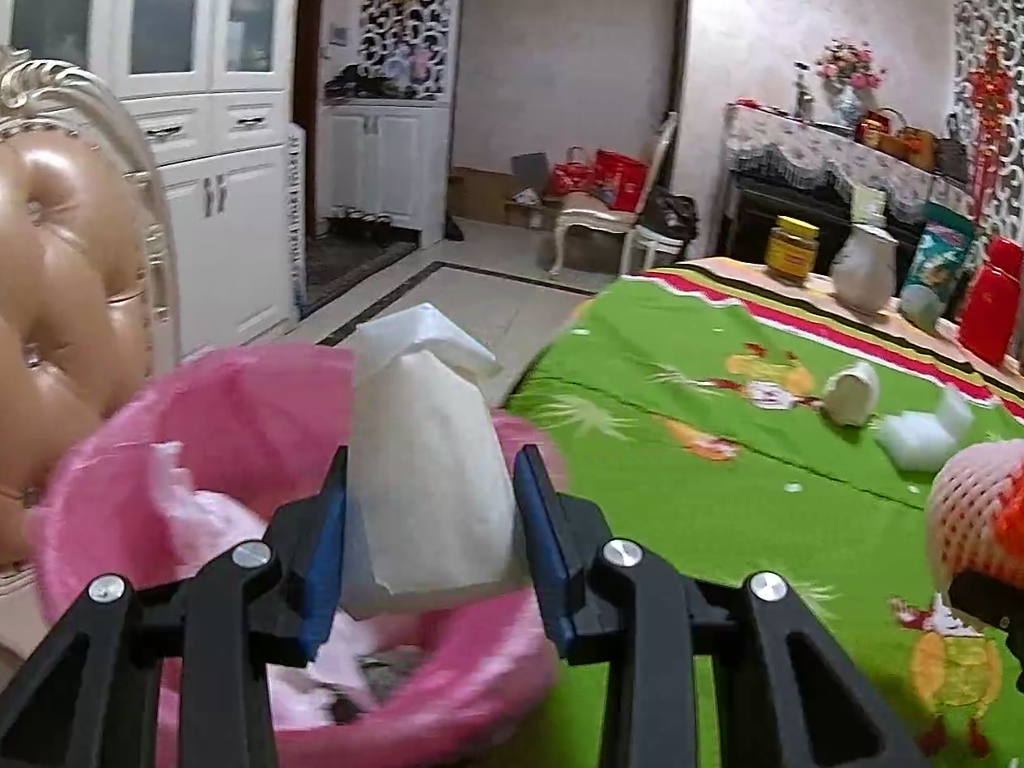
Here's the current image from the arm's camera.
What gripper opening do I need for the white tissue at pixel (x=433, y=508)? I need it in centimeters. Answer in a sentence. The white tissue at pixel (x=433, y=508) has a width of 3.3 centimeters.
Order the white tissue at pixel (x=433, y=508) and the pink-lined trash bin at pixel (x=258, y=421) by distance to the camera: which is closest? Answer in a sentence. For the white tissue at pixel (x=433, y=508) versus the pink-lined trash bin at pixel (x=258, y=421), closer to the camera is the white tissue.
